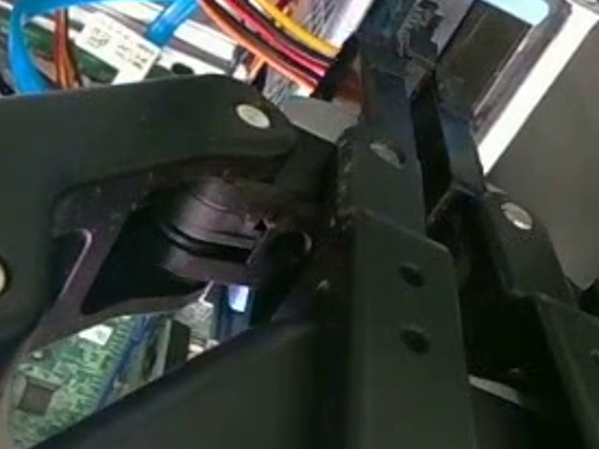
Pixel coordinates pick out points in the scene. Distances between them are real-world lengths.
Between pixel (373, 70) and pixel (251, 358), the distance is 7 cm.
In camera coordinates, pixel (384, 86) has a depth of 14 cm.
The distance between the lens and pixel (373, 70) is 14 cm.
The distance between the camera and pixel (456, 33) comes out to 17 cm.
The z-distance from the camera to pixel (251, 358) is 8 cm.
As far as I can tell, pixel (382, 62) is 15 cm from the camera.
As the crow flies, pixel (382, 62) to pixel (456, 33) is 3 cm.
